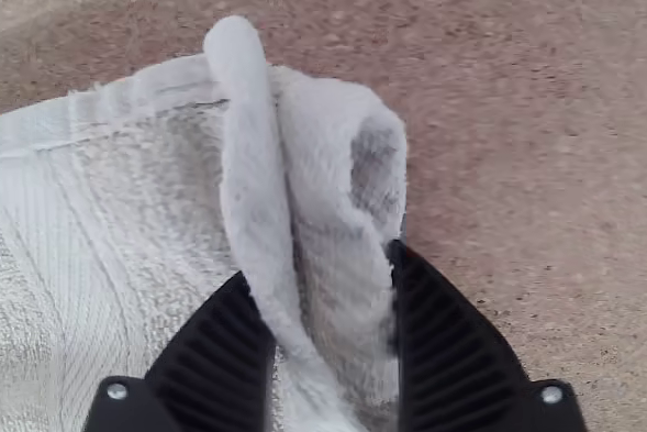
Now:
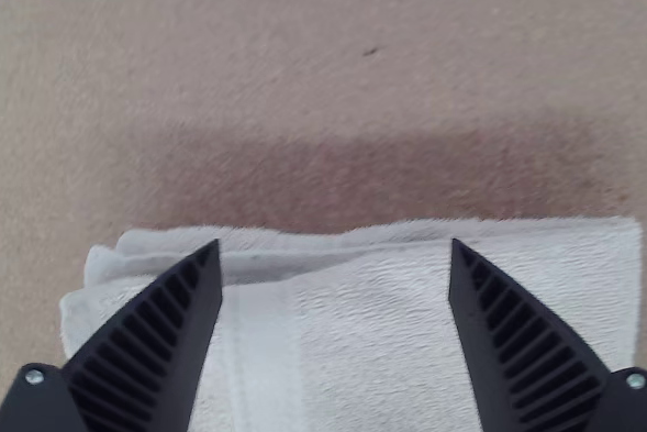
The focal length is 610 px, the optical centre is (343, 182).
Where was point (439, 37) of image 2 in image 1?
out of view
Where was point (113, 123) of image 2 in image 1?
out of view
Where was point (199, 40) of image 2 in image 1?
out of view
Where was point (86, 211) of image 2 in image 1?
out of view
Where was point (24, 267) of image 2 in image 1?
out of view
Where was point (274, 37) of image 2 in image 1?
out of view
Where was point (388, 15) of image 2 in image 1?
out of view
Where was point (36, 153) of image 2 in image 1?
out of view
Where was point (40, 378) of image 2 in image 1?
on the gripper
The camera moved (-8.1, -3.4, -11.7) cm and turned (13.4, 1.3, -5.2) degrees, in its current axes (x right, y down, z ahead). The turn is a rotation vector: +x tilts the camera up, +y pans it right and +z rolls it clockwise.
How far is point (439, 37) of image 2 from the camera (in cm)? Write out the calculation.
Same point in image 1: out of view, so can't triangulate
Depth ≈ 25.7 cm
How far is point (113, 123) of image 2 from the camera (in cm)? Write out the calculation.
Same point in image 1: out of view, so can't triangulate
Depth ≈ 26.0 cm
